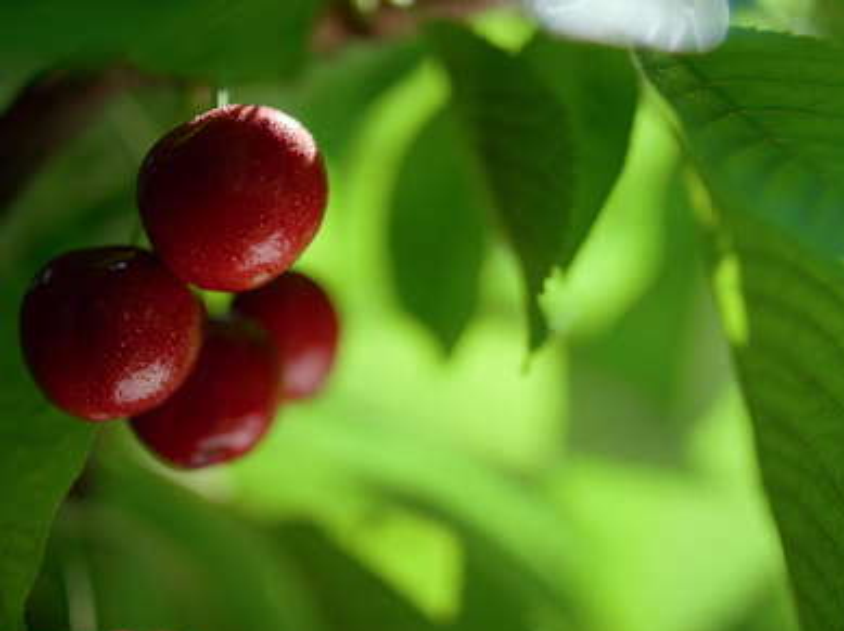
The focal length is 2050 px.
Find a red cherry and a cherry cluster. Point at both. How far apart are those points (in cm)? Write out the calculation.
Red cherry: at (233, 196), depth: about 26.0 cm
Cherry cluster: at (159, 313), depth: about 27.1 cm
Gap across the image: about 1.9 cm
Depth gap = 27.1 - 26.0 = 1.1 cm
Distance = sqrt(gap across the image^2 + depth gap^2) = sqrt(1.9^2 + 1.1^2) = 2.2 cm
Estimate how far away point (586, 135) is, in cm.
29.7
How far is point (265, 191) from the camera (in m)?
0.26
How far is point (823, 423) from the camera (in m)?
0.26
